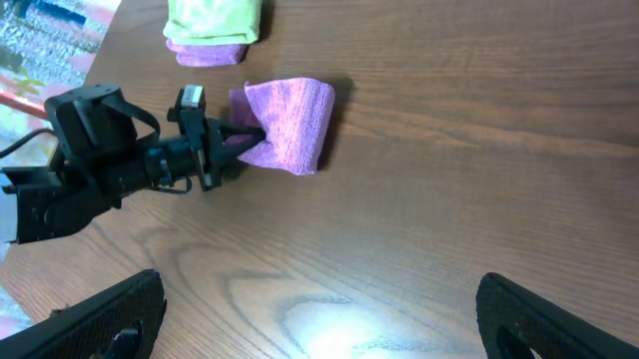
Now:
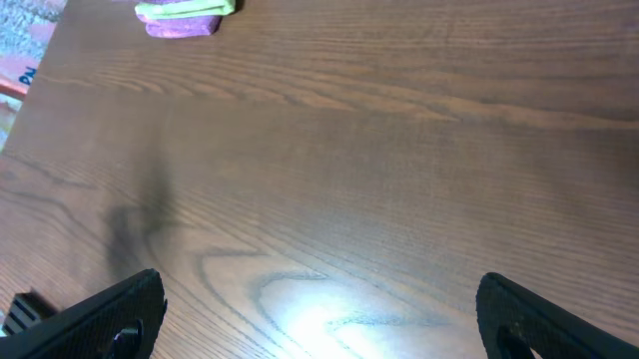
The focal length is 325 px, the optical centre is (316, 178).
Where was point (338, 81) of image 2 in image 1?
[360, 108]
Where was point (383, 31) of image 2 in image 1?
[403, 60]
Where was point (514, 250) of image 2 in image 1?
[541, 278]
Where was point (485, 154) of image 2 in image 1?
[508, 180]
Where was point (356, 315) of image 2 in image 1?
[381, 340]
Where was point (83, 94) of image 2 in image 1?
hidden
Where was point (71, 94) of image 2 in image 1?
hidden
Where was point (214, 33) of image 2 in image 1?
[240, 63]
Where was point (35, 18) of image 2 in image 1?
[76, 50]
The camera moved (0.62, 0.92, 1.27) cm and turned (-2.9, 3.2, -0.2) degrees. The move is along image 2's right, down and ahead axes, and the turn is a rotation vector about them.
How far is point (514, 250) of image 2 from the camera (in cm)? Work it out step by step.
Same point in image 1: (541, 278)
Lens distortion: small
With the camera's turn undone = (541, 278) rotated by (2.9, -3.2, 0.2) degrees = (512, 258)
Shift in y = 258 - 250 = 8 px, too small to triangulate
Estimated depth: about 26.1 cm
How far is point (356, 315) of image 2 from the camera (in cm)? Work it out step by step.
Same point in image 1: (381, 340)
Lens distortion: small
With the camera's turn undone = (381, 340) rotated by (2.9, -3.2, 0.2) degrees = (361, 319)
Shift in x = 361 - 356 = 5 px, too small to triangulate
Estimated depth: about 30.3 cm
